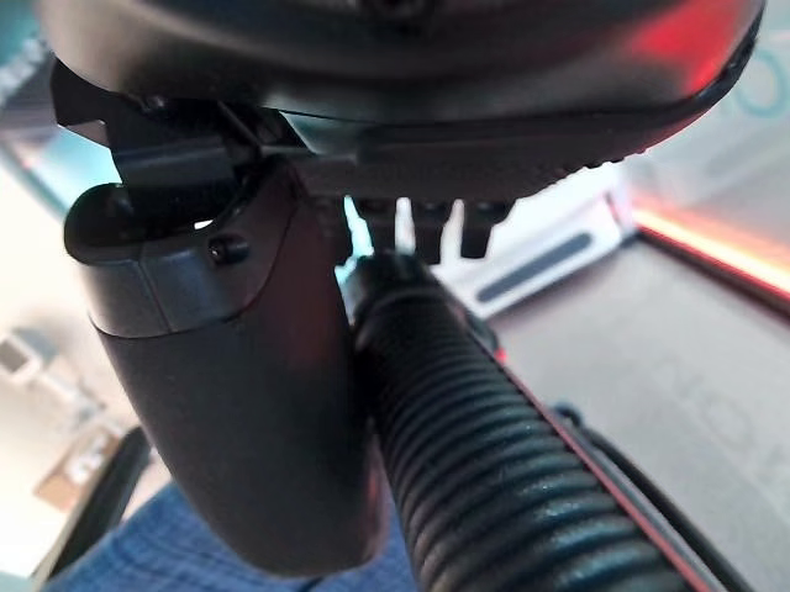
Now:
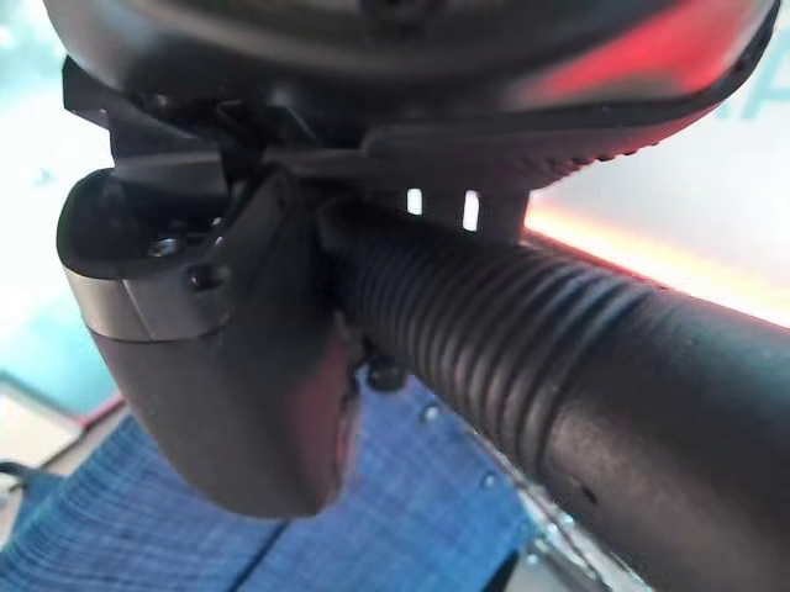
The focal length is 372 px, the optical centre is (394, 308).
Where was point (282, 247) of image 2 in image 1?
moved
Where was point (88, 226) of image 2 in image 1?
on the gripper
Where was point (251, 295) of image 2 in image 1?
moved
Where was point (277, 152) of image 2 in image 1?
on the gripper
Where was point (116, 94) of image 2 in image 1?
on the gripper
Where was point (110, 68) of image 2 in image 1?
on the gripper
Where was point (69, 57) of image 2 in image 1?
on the gripper
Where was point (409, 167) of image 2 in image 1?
on the gripper
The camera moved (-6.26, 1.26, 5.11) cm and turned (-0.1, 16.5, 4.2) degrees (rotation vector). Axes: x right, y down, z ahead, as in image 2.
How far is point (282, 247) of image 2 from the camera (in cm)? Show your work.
Match in image 1: it moved, so can't triangulate
Estimated depth: about 6.6 cm
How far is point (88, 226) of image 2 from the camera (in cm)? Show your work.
Match in image 1: it moves with the camera, so can't triangulate
Estimated depth: about 5.6 cm
